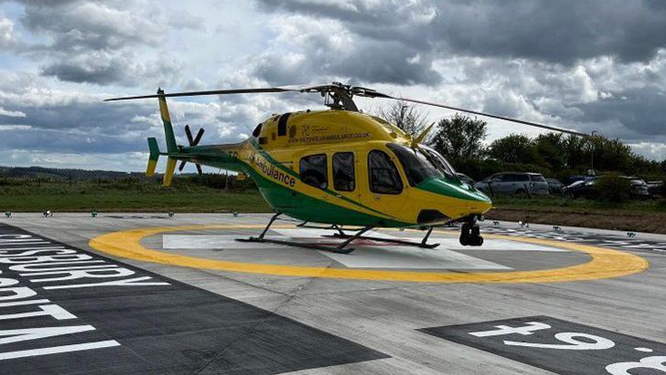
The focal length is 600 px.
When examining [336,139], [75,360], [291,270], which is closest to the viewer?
[75,360]

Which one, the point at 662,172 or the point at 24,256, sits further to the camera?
the point at 662,172

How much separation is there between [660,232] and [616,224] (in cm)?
159

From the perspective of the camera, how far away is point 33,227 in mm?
15345

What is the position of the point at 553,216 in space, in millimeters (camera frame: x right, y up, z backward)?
(8986, -1213, -24866)

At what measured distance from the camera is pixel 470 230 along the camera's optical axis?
10.9 m

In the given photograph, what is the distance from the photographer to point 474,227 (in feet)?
35.8

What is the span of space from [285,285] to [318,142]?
5.23 meters

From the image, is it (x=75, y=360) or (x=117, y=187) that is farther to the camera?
(x=117, y=187)

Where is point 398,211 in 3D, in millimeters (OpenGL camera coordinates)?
(1210, -450, -11218)

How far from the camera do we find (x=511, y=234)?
18767mm

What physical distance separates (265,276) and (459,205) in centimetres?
386

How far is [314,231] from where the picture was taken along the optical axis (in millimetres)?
16588

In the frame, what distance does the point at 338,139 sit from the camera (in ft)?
40.4

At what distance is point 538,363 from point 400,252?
7.63m

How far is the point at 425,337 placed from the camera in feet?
18.0

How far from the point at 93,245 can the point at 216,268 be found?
13.1ft

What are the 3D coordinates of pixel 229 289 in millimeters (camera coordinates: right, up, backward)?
(-1311, -1293, -7529)

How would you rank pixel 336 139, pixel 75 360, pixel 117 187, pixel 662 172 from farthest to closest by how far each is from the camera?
1. pixel 662 172
2. pixel 117 187
3. pixel 336 139
4. pixel 75 360

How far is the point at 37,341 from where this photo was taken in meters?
4.87

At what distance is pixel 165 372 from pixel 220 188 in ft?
147

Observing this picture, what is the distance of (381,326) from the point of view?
585 centimetres
